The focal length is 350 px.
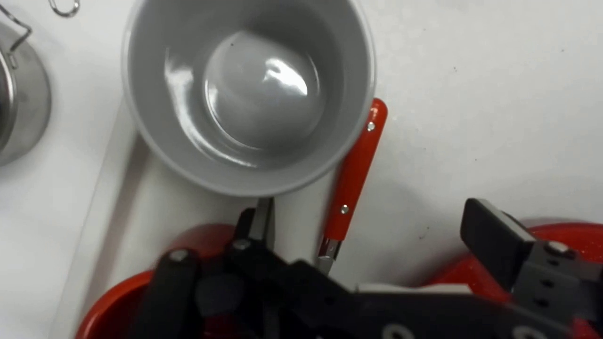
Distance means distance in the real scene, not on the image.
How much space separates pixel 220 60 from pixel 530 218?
21.8 cm

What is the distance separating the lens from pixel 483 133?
215mm

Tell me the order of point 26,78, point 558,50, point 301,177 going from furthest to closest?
point 558,50 → point 26,78 → point 301,177

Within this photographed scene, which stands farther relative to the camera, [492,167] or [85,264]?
[492,167]

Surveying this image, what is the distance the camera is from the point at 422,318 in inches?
3.42

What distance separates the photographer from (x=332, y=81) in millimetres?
180

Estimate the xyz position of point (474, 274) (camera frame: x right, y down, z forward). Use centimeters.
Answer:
(10.2, 6.2, 20.5)

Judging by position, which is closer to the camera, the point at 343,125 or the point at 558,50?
the point at 343,125

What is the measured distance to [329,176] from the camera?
215 millimetres

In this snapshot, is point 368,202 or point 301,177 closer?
point 301,177

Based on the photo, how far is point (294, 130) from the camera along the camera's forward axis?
0.208 meters

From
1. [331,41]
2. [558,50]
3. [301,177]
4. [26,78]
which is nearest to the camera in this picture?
[301,177]

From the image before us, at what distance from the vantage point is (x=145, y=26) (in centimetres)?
12.0

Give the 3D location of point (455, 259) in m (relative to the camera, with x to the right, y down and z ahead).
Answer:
(0.100, 0.058, 0.225)

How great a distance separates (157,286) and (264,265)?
1.19 inches

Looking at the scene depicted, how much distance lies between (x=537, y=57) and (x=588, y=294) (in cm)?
15.4

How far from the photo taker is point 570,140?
21.8 cm

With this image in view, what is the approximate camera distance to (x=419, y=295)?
0.315ft

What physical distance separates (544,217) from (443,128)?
0.090m

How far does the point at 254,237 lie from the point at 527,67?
198 millimetres

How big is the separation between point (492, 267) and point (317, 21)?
127mm

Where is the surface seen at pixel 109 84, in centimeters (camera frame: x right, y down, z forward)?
(-11.5, -5.1, 20.7)

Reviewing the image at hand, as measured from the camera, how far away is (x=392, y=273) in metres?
0.224
